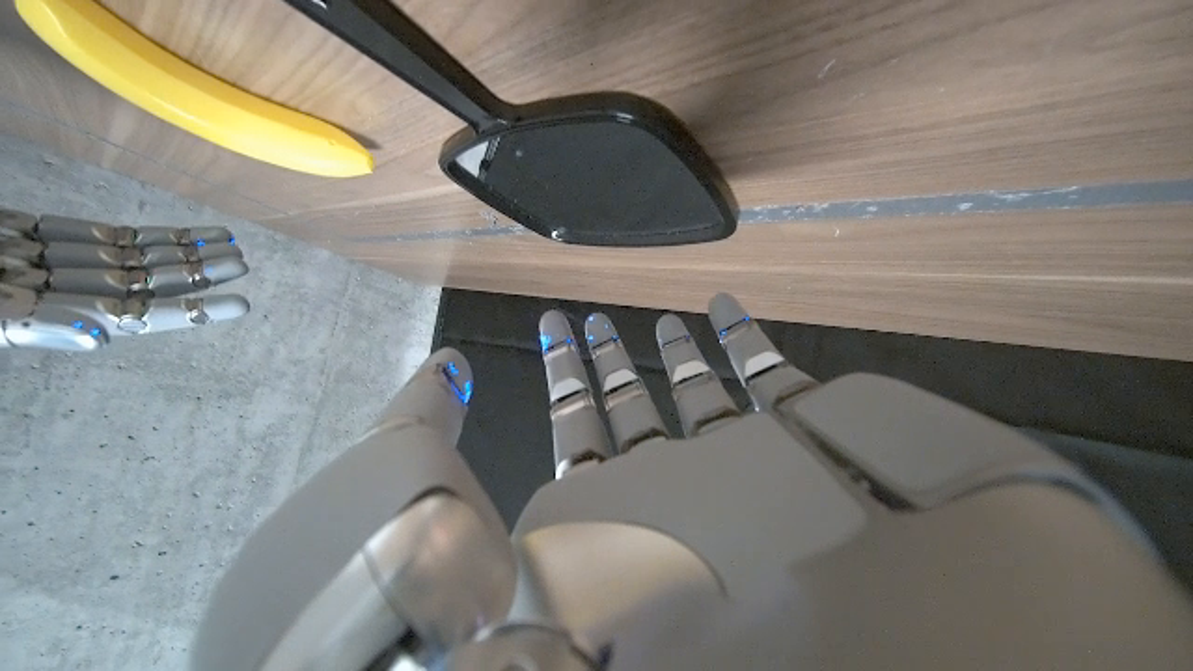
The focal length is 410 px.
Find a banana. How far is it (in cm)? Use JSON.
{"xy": [243, 122], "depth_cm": 27.0}
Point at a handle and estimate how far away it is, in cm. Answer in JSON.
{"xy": [440, 81], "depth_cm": 20.1}
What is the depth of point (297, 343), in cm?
82.5
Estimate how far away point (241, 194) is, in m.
0.574
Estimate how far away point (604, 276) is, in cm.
51.1
